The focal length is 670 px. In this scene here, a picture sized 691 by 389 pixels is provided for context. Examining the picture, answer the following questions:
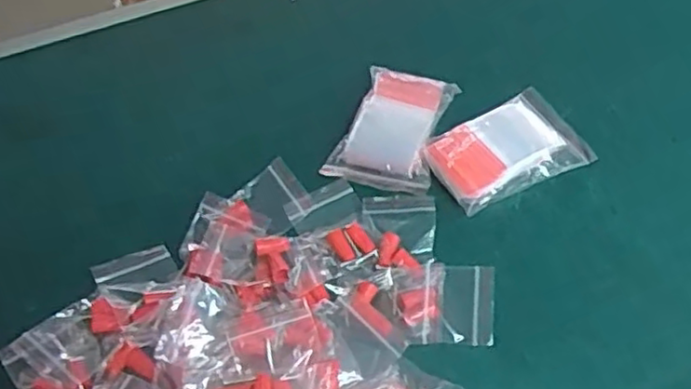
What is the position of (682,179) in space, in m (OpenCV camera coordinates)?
(0.246, -0.011, 0.489)

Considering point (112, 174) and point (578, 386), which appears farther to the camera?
point (112, 174)

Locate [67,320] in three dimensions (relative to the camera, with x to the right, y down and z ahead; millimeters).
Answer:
(-173, 78, 415)

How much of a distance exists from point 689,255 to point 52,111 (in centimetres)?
58.1

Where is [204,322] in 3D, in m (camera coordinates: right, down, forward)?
(-0.084, 0.076, 0.397)

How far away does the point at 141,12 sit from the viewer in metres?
0.629

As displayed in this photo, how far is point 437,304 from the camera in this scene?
16.41 inches

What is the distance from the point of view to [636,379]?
393 millimetres

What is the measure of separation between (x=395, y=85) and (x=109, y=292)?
10.28 inches

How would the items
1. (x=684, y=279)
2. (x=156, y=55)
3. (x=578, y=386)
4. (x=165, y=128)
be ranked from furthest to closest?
(x=165, y=128) → (x=156, y=55) → (x=684, y=279) → (x=578, y=386)

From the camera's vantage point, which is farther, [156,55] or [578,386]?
[156,55]

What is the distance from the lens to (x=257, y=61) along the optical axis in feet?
2.332

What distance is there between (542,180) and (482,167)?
1.82 inches

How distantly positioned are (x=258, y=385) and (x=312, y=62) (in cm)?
43.7

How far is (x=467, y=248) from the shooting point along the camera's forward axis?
44.7 cm

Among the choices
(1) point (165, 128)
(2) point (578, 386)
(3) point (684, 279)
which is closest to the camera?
(2) point (578, 386)

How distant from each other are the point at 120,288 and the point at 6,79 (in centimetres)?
29.7

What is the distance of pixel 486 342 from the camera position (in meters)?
0.403

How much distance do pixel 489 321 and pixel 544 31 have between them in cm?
48.1

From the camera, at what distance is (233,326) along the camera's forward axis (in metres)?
0.393

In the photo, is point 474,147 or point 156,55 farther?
point 156,55

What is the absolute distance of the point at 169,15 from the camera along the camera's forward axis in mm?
632

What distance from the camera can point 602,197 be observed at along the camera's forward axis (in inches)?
18.73
